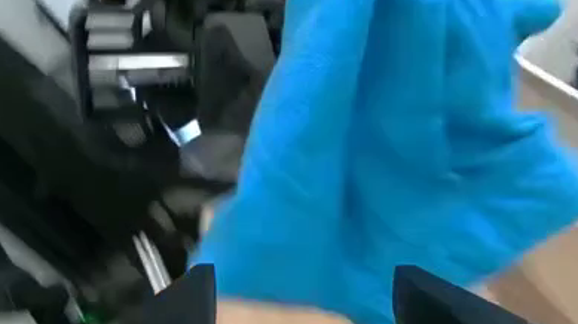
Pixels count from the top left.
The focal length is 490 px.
Going by the picture from the wrist, should the gripper shift up or shift down to point at the bright blue cloth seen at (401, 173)?
Up
how far do I still have to push forward to be even with the bright blue cloth
4.8 cm
Looking at the gripper, is the bright blue cloth off to its left or its right?
Right
